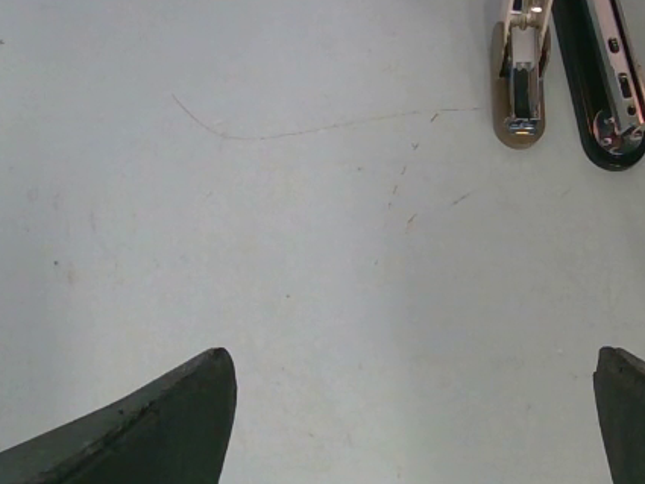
**Question:** How far from the camera would you say the surface at (311, 439) is?
**Answer:** 33.1 centimetres.

**Question:** Please tell me the depth of the surface at (418, 270) as seen from the camera.
**Answer:** 34.3 centimetres.

**Question:** How far does the camera sit from the surface at (509, 226)?
**Answer:** 34.5 centimetres.

**Question:** distance camera the surface at (490, 119)
**Answer:** 35.5 centimetres.

**Question:** Say the depth of the surface at (547, 232).
**Answer:** 34.3 centimetres.

**Question:** Between the surface at (577, 72) and the surface at (418, 270), what's the distance?
**Answer:** 14.2 centimetres.

**Question:** What's the distance to the surface at (577, 72) from the camera position?
**Answer:** 35.0 centimetres.

**Question:** The surface at (383, 421) is how far from the camera?
**Answer:** 33.1 centimetres.

